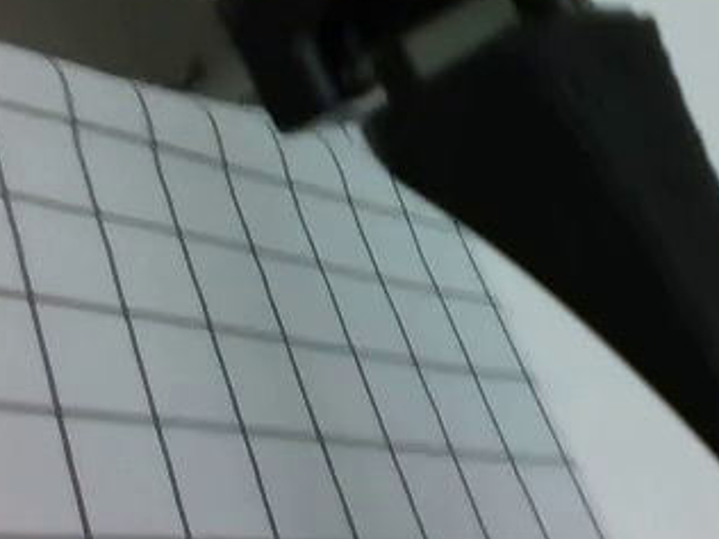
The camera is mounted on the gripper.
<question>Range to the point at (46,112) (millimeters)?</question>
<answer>603 mm</answer>
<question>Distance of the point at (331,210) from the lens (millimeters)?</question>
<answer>705 mm</answer>
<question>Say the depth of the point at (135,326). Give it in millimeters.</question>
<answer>560 mm</answer>
